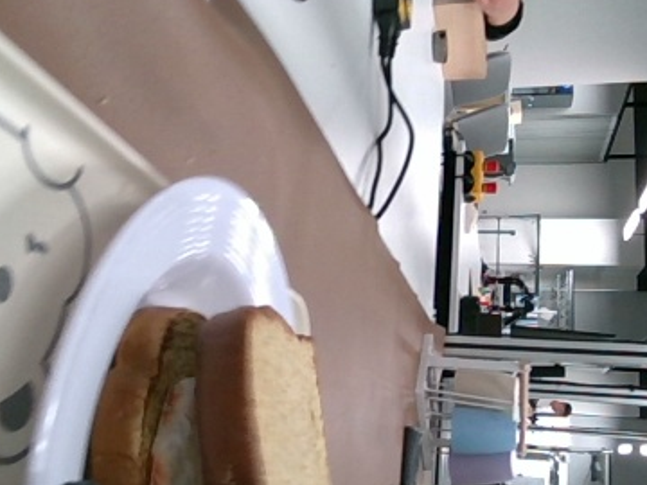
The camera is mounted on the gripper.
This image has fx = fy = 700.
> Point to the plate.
(193, 238)
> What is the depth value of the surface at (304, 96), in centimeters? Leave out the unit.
53.0
